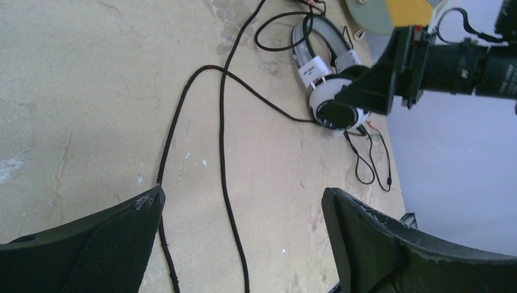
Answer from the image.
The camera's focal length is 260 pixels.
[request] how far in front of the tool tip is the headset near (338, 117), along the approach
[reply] roughly 24.7 cm
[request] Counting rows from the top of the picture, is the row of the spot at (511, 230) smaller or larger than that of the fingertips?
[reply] larger
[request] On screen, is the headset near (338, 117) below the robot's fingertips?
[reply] no
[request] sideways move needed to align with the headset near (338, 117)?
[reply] right: 13.3 cm
